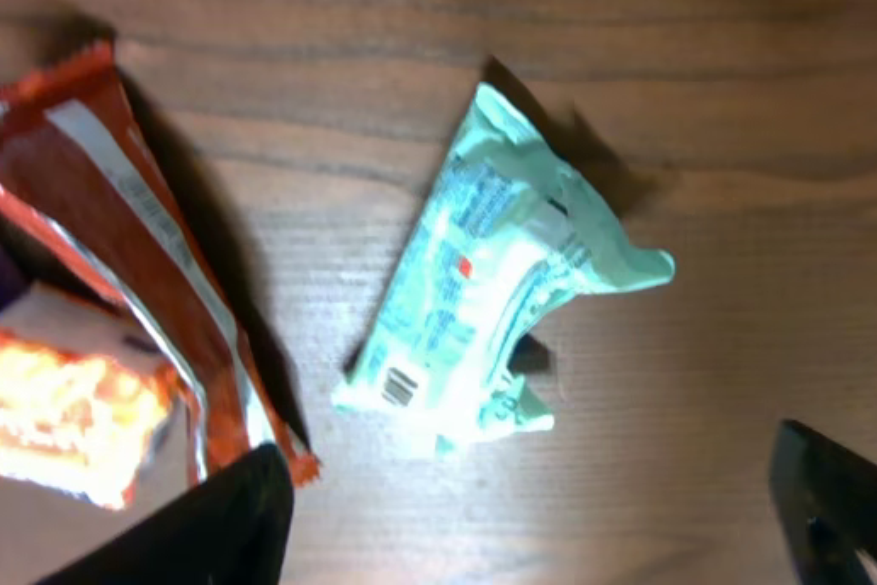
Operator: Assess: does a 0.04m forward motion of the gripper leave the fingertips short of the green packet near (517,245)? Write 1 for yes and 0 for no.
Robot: 1
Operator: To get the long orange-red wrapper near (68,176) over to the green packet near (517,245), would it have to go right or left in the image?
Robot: right
